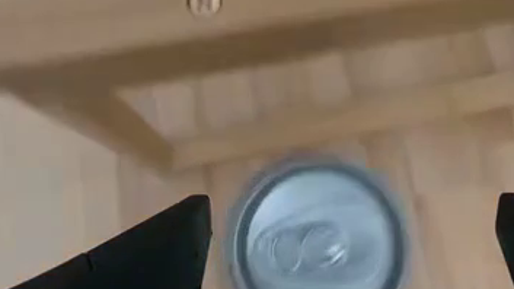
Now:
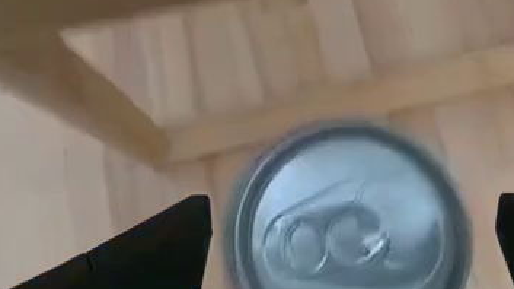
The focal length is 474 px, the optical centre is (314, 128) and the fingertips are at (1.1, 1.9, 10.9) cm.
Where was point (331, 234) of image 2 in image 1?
[305, 244]
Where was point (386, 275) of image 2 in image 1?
[345, 274]
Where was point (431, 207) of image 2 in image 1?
[380, 226]
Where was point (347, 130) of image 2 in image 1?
[322, 168]
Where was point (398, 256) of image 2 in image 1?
[354, 261]
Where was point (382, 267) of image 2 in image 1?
[342, 269]
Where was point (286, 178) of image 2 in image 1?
[274, 200]
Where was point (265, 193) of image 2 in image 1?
[258, 211]
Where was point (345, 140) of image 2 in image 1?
[319, 174]
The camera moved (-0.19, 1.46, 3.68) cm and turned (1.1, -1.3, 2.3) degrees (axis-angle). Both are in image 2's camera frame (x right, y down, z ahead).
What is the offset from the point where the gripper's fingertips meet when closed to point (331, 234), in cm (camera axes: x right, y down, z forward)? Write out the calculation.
Match in image 1: (305, 244)
Lens distortion: small
With the camera's turn undone = (305, 244) rotated by (-1.1, 1.3, -2.3) degrees = (321, 254)
Disparity in y = 254 − 234 = 20 px
Pixels from centre = 254 − 128 = 126 px
Depth = (focal length × move down − pixels from centre × move ahead) / disparity = (474 × 1.46 − 126 × 3.68) / 20 = (692.04 − 463.68) / 20 = 228.36 / 20 = 11.4 cm
Right of the camera = (x − centre x) × depth / focal length = (331 − 314) × 11.4 / 474 = 0.4 cm
Down from the camera = (y − centre y) × depth / focal length = (234 − 128) × 11.4 / 474 = 2.5 cm
Offset = (right, down, depth) − fingertips = (0.4, 2.5, 11.4) − (1.1, 1.9, 10.9) = (-0.7, 0.6, 0.5) cm
Is that point where the fingertips would close? yes
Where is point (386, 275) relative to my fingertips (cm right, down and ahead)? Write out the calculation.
Match in image 1: (345, 274)
Lens distortion: small
With the camera's turn undone = (345, 274) rotated by (-1.1, 1.3, -2.3) degrees = (362, 283)
Disparity in x = 362 − 386 = -24 px
Pixels from centre = 362 − 314 = 48 px
Depth = (focal length × move right − pixels from centre × move ahead) / disparity = (474 × (-0.19) − 48 × 3.68) / (-24) = (-90.06 − 176.64) / (-24) = -266.7 / (-24) = 11.1 cm
Right of the camera = (x − centre x) × depth / focal length = (386 − 314) × 11.1 / 474 = 1.7 cm
Down from the camera = (y − centre y) × depth / focal length = (275 − 128) × 11.1 / 474 = 3.4 cm
Offset = (right, down, depth) − fingertips = (1.7, 3.4, 11.1) − (1.1, 1.9, 10.9) = (0.6, 1.5, 0.2) cm
Is that point where the fingertips would close? maybe
